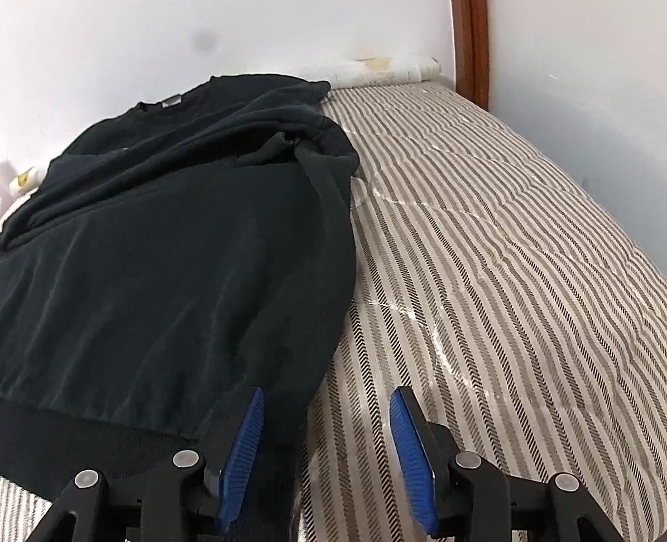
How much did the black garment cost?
Can't tell from the photo.
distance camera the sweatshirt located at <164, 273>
19.8 centimeters
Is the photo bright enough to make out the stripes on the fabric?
Yes, the scene is lit well enough for the stripes to show clearly.
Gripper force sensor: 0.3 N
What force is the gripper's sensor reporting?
The gripper's force sensor reports 0.3 N.
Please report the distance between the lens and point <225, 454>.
7.5 centimeters
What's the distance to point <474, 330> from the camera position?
15.3 centimeters
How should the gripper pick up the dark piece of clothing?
Pinch a fold of the cloth firmly and lift it slowly so it doesn't slip or snag.
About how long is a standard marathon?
A standard marathon is about 42.2 kilometres long.
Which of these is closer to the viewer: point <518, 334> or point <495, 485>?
point <495, 485>
